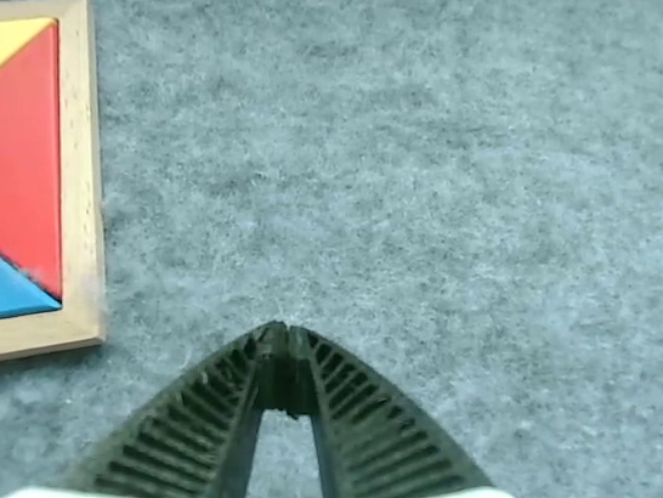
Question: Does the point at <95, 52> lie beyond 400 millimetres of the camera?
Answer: nope

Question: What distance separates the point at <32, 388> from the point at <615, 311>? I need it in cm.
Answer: 16.9

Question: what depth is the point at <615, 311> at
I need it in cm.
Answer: 16.9

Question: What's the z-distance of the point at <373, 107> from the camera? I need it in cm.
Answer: 18.9

